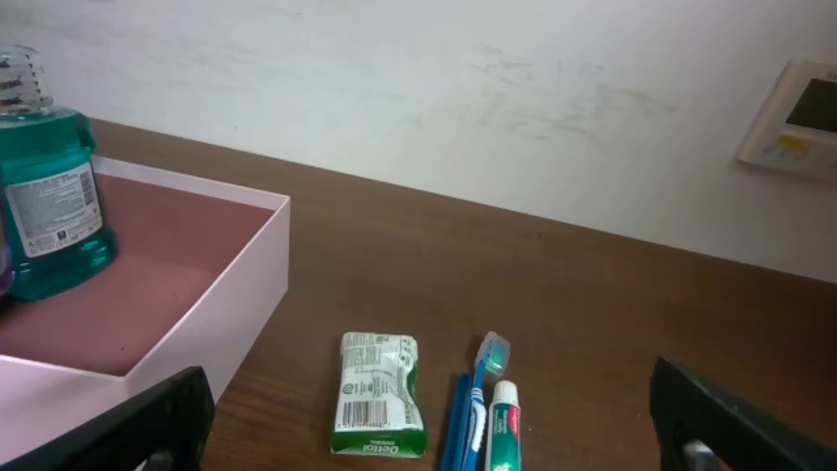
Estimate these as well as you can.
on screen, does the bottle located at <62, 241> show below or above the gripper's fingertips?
above
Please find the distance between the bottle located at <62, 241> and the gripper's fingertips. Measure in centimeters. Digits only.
34.5
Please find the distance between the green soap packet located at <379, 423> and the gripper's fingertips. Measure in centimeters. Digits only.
16.7
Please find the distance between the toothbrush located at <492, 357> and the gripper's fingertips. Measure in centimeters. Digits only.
25.6
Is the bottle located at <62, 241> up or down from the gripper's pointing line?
down
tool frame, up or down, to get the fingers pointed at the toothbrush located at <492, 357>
down
